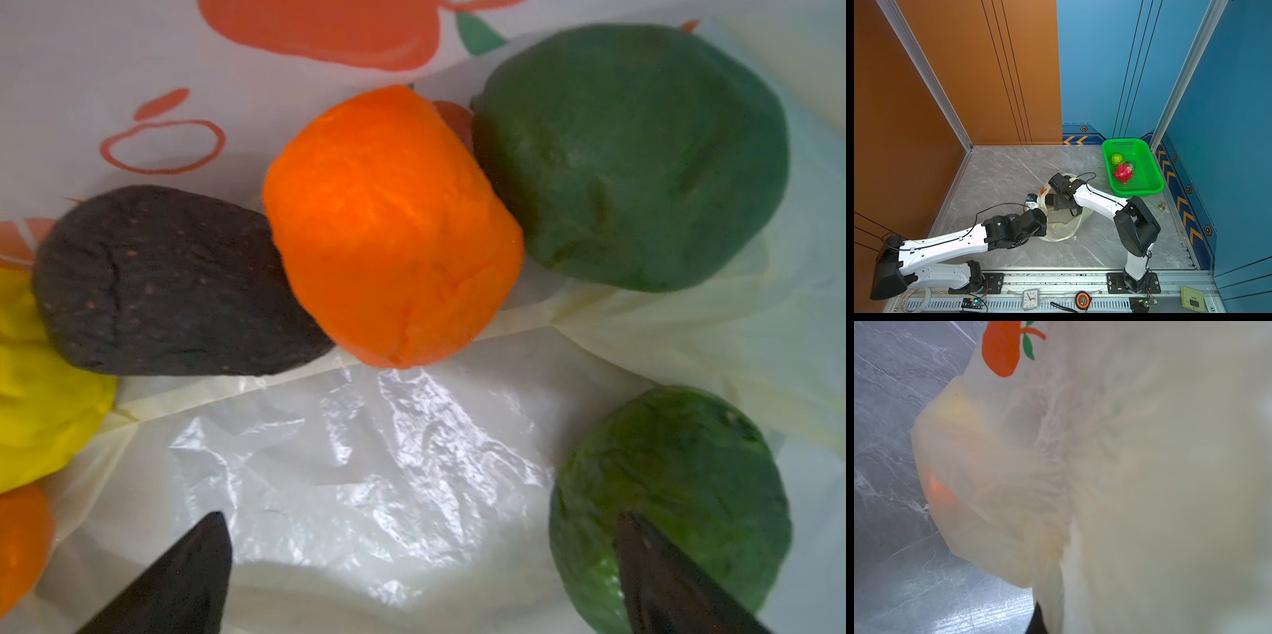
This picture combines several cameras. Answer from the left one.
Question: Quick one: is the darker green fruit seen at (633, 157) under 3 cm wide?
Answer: no

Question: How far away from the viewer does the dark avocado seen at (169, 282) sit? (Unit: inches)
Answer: approximately 4.4 in

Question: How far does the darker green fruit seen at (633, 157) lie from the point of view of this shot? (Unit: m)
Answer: approximately 0.095 m

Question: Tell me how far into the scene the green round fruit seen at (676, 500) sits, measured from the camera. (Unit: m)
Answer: approximately 0.114 m

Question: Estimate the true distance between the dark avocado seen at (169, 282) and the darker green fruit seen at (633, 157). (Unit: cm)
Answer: approximately 12.4 cm

